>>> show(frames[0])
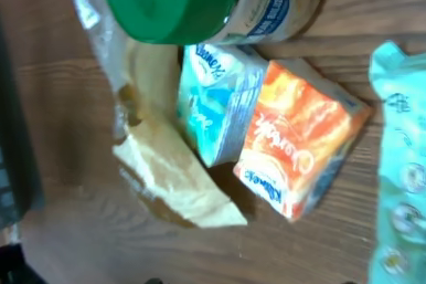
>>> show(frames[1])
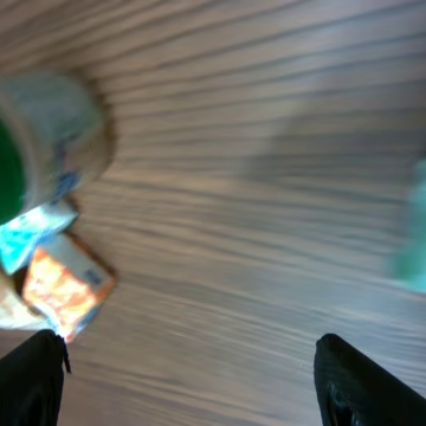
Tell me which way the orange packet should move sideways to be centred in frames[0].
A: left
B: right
A
